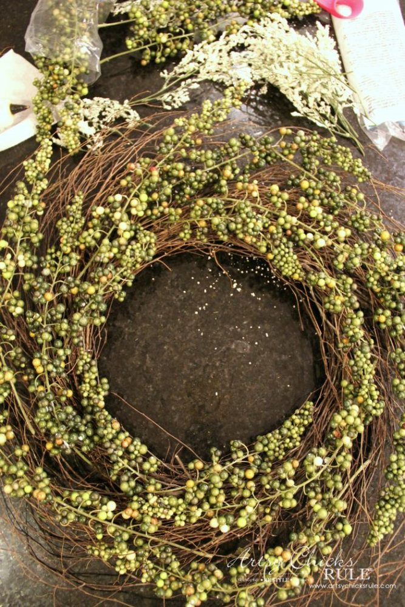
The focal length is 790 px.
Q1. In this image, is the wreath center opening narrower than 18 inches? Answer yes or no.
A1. yes

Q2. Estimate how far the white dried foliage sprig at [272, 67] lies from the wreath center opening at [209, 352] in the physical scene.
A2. 14.3 inches

